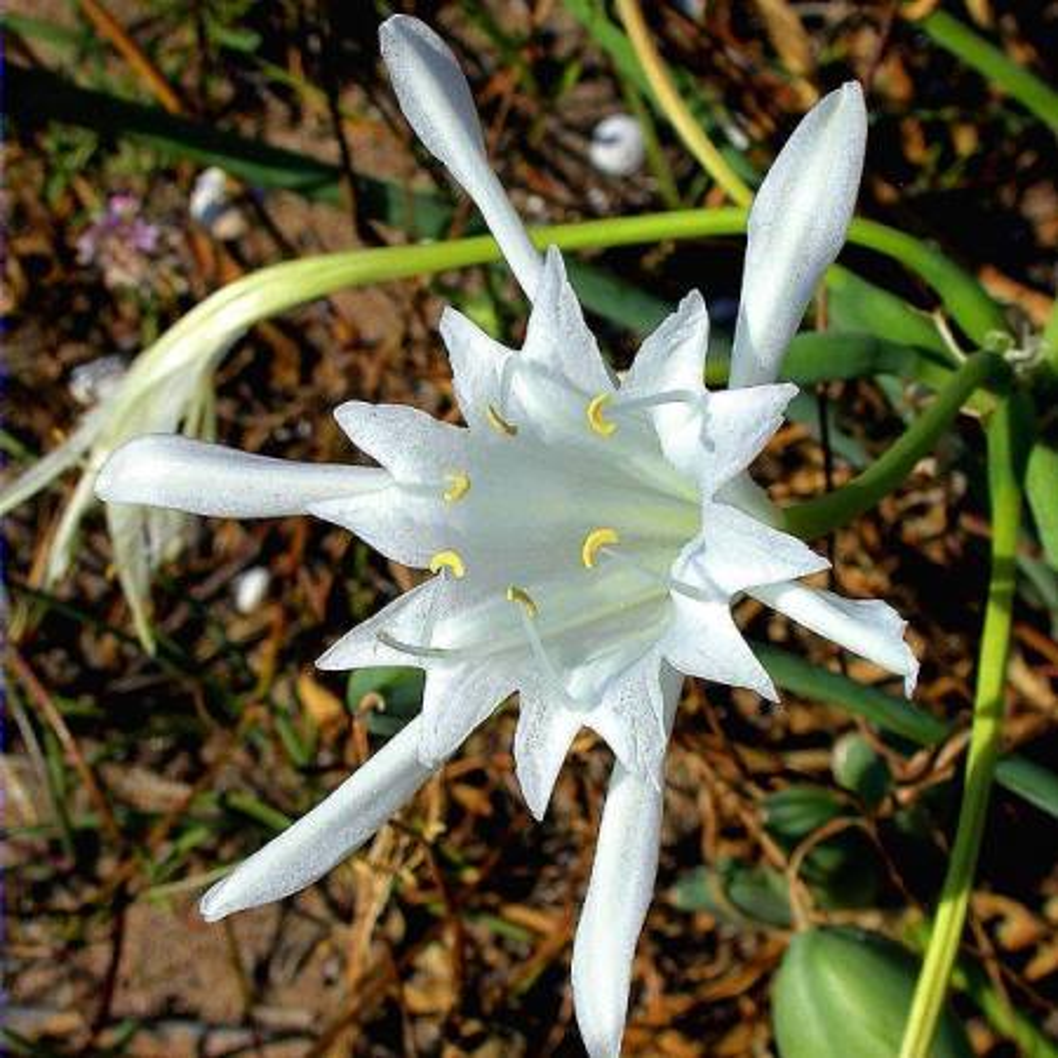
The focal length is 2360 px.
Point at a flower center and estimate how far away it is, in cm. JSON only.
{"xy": [556, 532], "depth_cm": 38.9}
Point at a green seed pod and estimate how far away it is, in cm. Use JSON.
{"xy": [861, 769], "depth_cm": 47.9}
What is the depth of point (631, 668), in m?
0.36
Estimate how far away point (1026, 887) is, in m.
0.53
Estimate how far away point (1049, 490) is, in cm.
42.1
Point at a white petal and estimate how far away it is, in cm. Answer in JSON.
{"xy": [798, 229], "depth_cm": 35.8}
